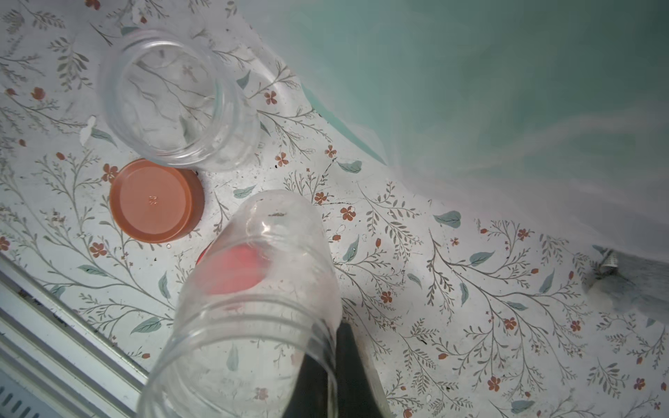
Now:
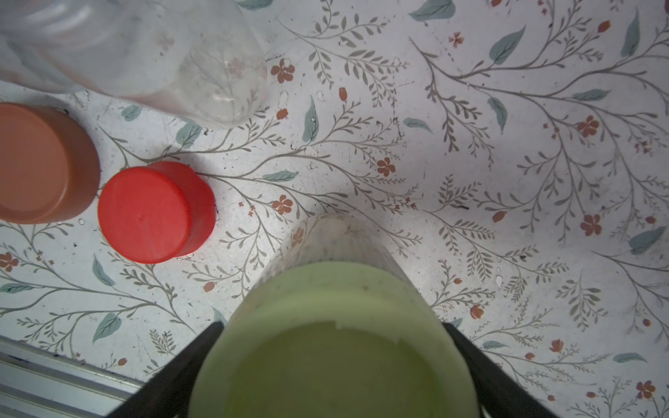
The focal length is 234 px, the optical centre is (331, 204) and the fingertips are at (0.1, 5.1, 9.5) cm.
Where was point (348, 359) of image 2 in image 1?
out of view
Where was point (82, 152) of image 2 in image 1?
[197, 206]
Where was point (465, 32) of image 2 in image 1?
[460, 240]
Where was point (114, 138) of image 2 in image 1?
[220, 203]
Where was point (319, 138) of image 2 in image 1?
[353, 262]
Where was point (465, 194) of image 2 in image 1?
[427, 334]
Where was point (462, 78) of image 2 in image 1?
[450, 265]
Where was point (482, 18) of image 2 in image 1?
[472, 236]
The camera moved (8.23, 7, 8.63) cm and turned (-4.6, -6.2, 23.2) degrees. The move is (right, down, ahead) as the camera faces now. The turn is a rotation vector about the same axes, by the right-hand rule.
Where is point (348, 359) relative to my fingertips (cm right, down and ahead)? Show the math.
Same point in image 1: out of view, so can't triangulate
Estimated depth ≈ 7.4 cm
Right of the camera ≈ 0.5 cm
Down from the camera ≈ 4.6 cm
Offset = (right, down, depth) - fingertips = (0.5, 4.6, 7.4) - (0.1, 5.1, 9.5) = (0.4, -0.5, -2.1) cm
Would the fingertips close on that exact spot? maybe
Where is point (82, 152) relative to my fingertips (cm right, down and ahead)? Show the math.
Same point in image 1: (197, 206)
Lens distortion: small
Without the rotation = (197, 206) rotated by (4.6, 6.2, -23.2) degrees = (236, 233)
Disparity in x = 236 - 82 = 154 px
Pixels from centre = 236 - 331 = -95 px
Depth = (focal length * move right - pixels from centre * move ahead) / disparity = (234 * 8.23 - (-95) * 8.63) / 154 = (1925.82 - (-819.85)) / 154 = 2745.67 / 154 = 17.8 cm
Right of the camera ≈ -19.1 cm
Down from the camera ≈ -3.7 cm
Offset = (right, down, depth) - fingertips = (-19.1, -3.7, 17.8) - (0.1, 5.1, 9.5) = (-19.2, -8.8, 8.3) cm
Would the fingertips close on that exact spot? no
